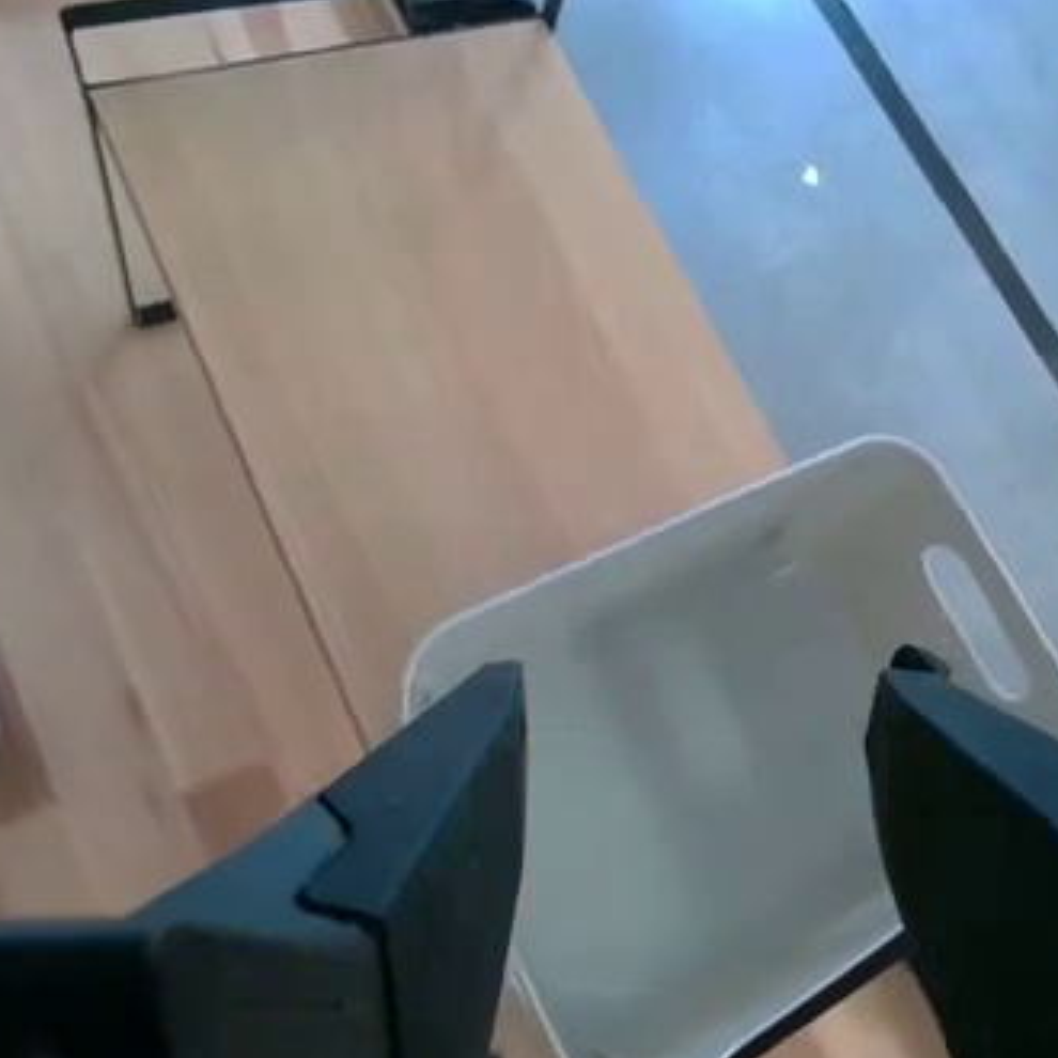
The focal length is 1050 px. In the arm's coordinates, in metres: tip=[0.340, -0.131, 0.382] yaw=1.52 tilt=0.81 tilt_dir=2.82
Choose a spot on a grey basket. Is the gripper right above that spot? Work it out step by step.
Grey basket: at (764, 700)
Where the gripper would land: (383, 914)
Error right in the picture ≈ 0.111 m
Error up in the picture ≈ 0.064 m
Picture right, in the arm's axes = (cos(yaw), sin(yaw)) = (cos(1.52), sin(1.52)) = (0.051, 0.999)
Picture up, in the arm's axes = (-sin(yaw), cos(yaw)) = (-0.999, 0.051)
Move = error right × picture right + error up × picture up = 0.111 × (0.051, 0.999) + 0.064 × (-0.999, 0.051) = (-0.058, 0.114) m
Target = tip + move = (0.340, -0.131) + (-0.058, 0.114) = (0.282, -0.017) m
Length of the move = √((-0.058)² + 0.114²) = 0.128 m
Lined up (within 0.02 m)? 0.128 ≥ 0.02, so no
